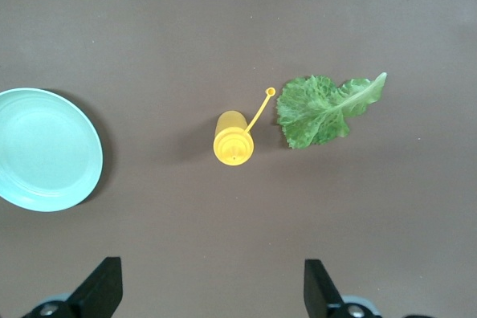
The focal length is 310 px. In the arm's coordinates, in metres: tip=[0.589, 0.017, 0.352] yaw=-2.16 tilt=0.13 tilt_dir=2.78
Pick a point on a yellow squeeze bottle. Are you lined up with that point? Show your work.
Yellow squeeze bottle: at (233, 144)
Where the gripper would land: (220, 161)
Gap right in the picture ≈ 0.015 m
Gap up in the picture ≈ 0.021 m
Picture right, in the arm's axes = (cos(yaw), sin(yaw)) = (cos(-2.16), sin(-2.16)) = (-0.556, -0.831)
Picture up, in the arm's axes = (-sin(yaw), cos(yaw)) = (0.831, -0.556)
Move = gap right × picture right + gap up × picture up = 0.015 × (-0.556, -0.831) + 0.021 × (0.831, -0.556) = (0.009, -0.024) m
New position = tip + move = (0.589, 0.017) + (0.009, -0.024) = (0.598, -0.007) m
Distance to move = √(0.009² + (-0.024)²) = 0.026 m
Lined up (within 0.02 m)? 0.026 ≥ 0.02, so no
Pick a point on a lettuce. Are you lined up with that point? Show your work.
Lettuce: at (313, 108)
Where the gripper would land: (220, 161)
Gap right in the picture ≈ 0.144 m
Gap up in the picture ≈ 0.048 m
Picture right, in the arm's axes = (cos(yaw), sin(yaw)) = (cos(-2.16), sin(-2.16)) = (-0.556, -0.831)
Picture up, in the arm's axes = (-sin(yaw), cos(yaw)) = (0.831, -0.556)
Move = gap right × picture right + gap up × picture up = 0.144 × (-0.556, -0.831) + 0.048 × (0.831, -0.556) = (-0.040, -0.146) m
New position = tip + move = (0.589, 0.017) + (-0.040, -0.146) = (0.549, -0.129) m
Distance to move = √((-0.040)² + (-0.146)²) = 0.151 m
Lined up (within 0.02 m)? 0.151 ≥ 0.02, so no
